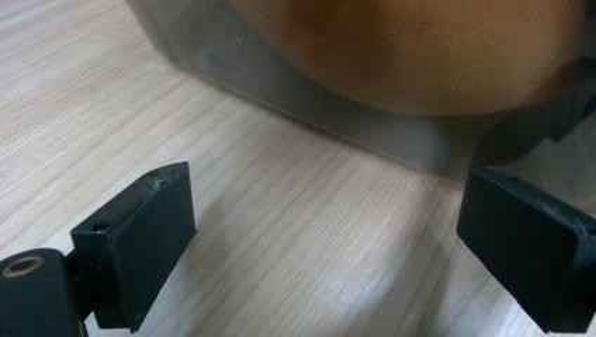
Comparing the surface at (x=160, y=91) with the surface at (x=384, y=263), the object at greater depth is the surface at (x=160, y=91).
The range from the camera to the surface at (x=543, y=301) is 6.6 cm.
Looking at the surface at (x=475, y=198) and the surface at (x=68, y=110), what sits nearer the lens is the surface at (x=475, y=198).
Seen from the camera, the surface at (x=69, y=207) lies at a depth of 10.3 cm.
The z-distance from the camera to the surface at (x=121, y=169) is 11.0 cm.
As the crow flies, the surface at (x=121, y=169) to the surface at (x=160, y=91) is 3.6 cm.
